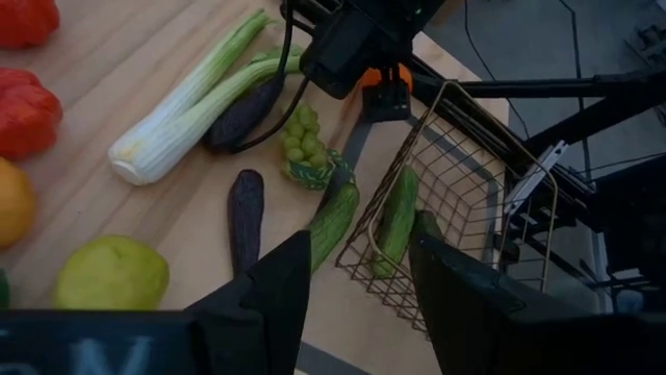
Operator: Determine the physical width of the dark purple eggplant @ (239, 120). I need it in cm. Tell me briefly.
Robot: From the image, the width of the dark purple eggplant @ (239, 120) is estimated at 3.5 cm.
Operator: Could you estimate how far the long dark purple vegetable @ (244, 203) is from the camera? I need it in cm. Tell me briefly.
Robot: Along the camera's viewing axis, the long dark purple vegetable @ (244, 203) is 34.9 cm out.
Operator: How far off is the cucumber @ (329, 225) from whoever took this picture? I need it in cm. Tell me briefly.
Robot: The estimated depth of the cucumber @ (329, 225) from the camera is 38.4 cm.
